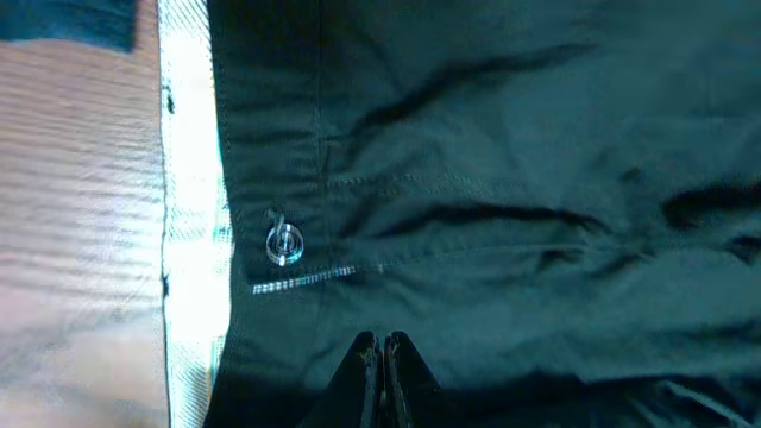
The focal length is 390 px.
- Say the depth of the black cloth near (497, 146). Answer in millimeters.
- 193 mm
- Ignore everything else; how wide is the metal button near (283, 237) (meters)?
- 0.016 m
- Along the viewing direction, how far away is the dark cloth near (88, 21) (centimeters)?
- 12.6 cm
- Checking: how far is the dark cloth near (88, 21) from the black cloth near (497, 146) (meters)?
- 0.171 m
